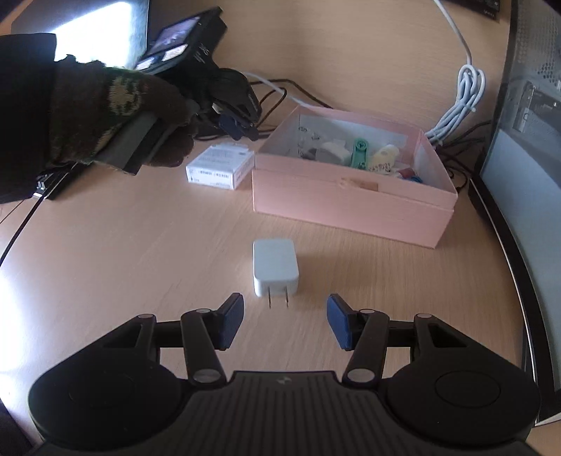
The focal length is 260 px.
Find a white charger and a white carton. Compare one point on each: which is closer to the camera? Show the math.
White charger: at (275, 266), depth ≈ 20.1 cm
White carton: at (220, 166), depth ≈ 31.1 cm
Compare the depths: 20.1 < 31.1
Closer: white charger
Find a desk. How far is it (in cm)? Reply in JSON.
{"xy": [122, 263], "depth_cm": 22.6}
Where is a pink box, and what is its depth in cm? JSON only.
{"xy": [350, 200], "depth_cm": 23.9}
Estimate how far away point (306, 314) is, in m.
0.20
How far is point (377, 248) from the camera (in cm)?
24.9
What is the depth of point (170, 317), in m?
0.19
